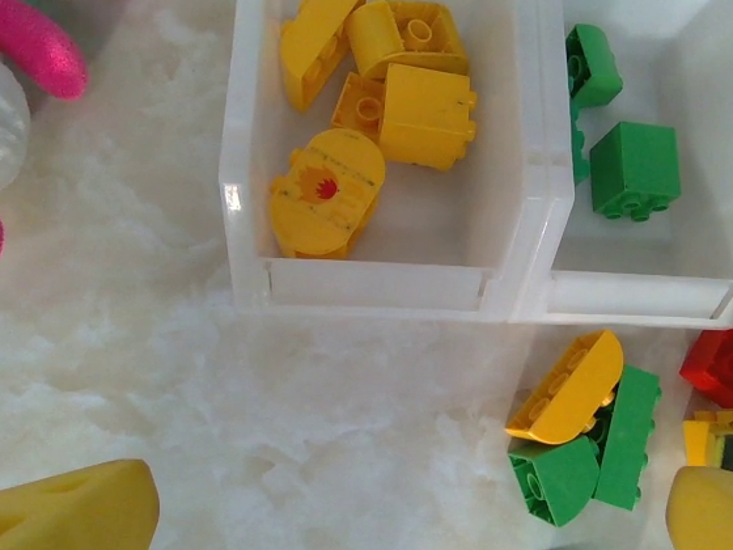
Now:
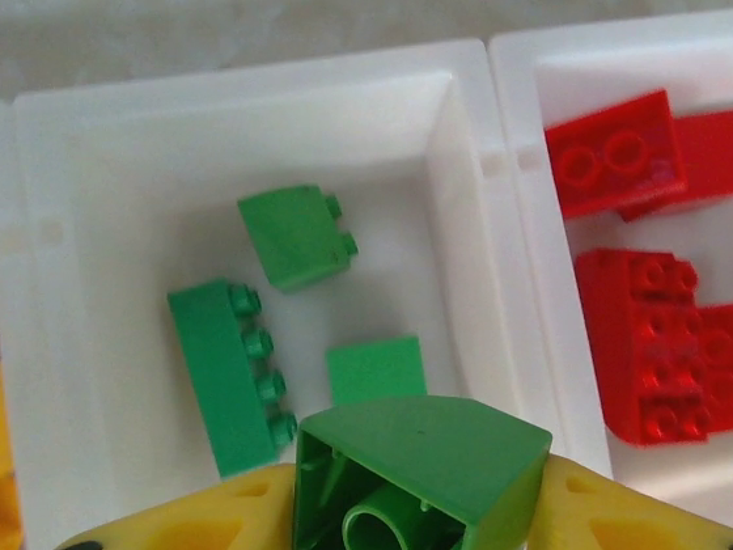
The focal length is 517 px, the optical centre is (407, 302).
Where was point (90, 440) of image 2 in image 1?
[561, 75]
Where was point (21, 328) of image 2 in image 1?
[529, 10]
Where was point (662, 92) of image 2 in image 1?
out of view
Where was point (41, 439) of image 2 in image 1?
[534, 67]
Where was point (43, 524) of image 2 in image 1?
[532, 109]
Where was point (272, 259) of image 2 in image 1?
[595, 62]
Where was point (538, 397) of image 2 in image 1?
out of view
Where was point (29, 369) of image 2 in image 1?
[531, 31]
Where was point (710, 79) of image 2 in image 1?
out of view
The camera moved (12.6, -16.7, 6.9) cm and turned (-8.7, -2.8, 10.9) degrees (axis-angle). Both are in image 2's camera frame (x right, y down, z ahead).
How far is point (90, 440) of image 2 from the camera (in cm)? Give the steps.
Same point in image 1: (561, 75)
Lens distortion: small
Corrected for the turn = (561, 75) rotated by (8.7, 2.8, -10.9) degrees = (545, -61)
Parallax in y = -61 - 440 = -501 px
Pixels from centre = -61 - 302 = -363 px
Depth = (focal length * move down - pixels from centre * move ahead) / parallax = (517 * (-16.7) - (-363) * 6.9) / (-501) = (-8633.9 - (-2504.7)) / (-501) = -6129.2 / (-501) = 12.2 cm
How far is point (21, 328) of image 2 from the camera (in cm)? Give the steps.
Same point in image 1: (529, 10)
Lens distortion: small
Corrected for the turn = (529, 10) rotated by (8.7, 2.8, -10.9) degrees = (498, -132)
Parallax in x = 498 - 21 = 477 px
Pixels from centre = 498 - 407 = 91 px
Depth = (focal length * move right - pixels from centre * move ahead) / parallax = (517 * 12.6 - 91 * 6.9) / 477 = (6514.2 - 627.9) / 477 = 5886.3 / 477 = 12.3 cm
